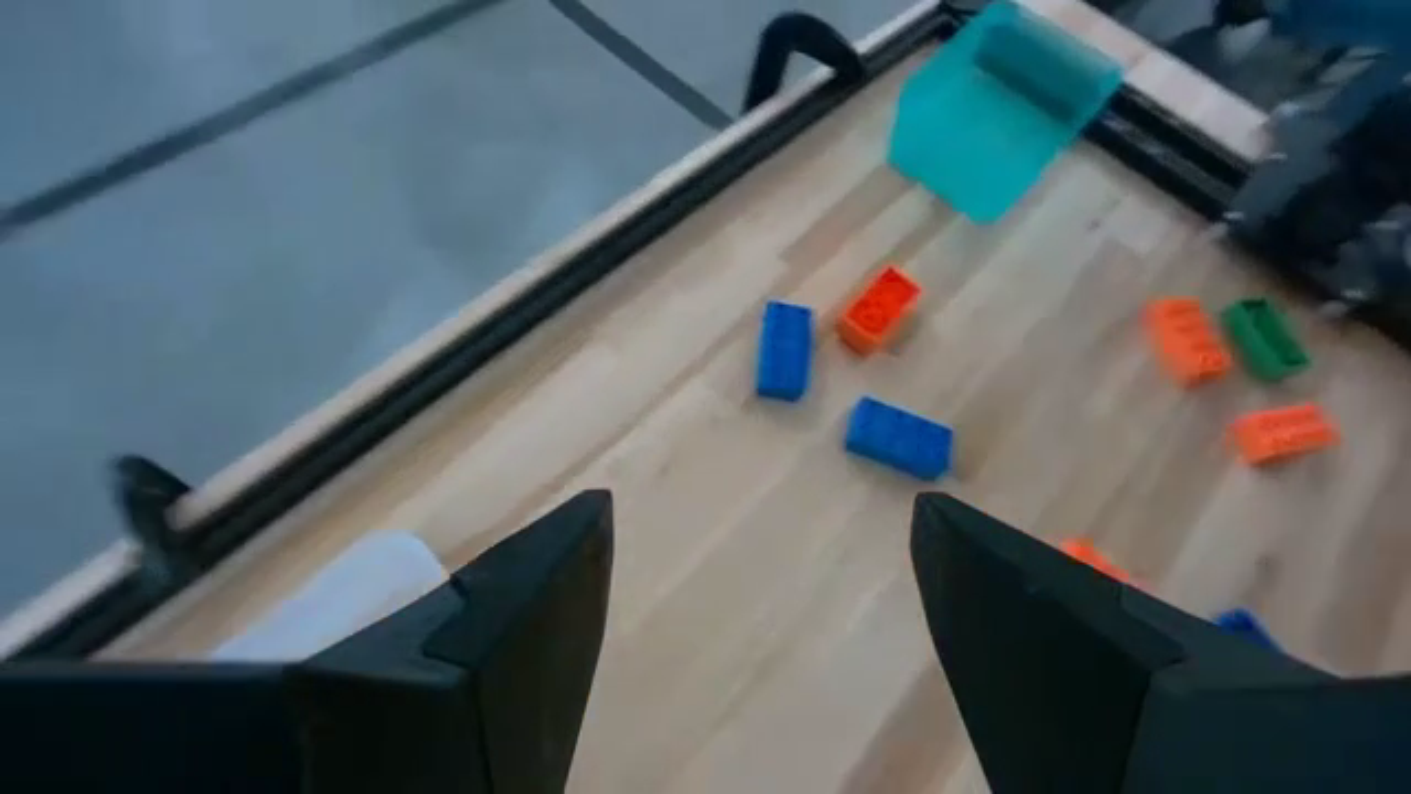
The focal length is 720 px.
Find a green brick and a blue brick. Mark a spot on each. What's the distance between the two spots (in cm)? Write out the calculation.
Green brick: pixel (1257, 327), depth ≈ 53.2 cm
Blue brick: pixel (894, 437), depth ≈ 44.8 cm
Offset across the image ≈ 30.7 cm
Depth offset = 53.2 - 44.8 = 8.4 cm
Straight-line distance = sqrt(offset across the image^2 + depth offset^2) = sqrt(30.7^2 + 8.4^2) = 31.8 cm
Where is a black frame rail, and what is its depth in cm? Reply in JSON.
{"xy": [1149, 140], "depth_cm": 62.4}
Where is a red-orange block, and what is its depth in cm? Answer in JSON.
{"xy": [874, 316], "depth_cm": 48.8}
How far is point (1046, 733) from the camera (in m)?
0.07
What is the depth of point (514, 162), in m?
1.71
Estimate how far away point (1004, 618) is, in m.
0.08
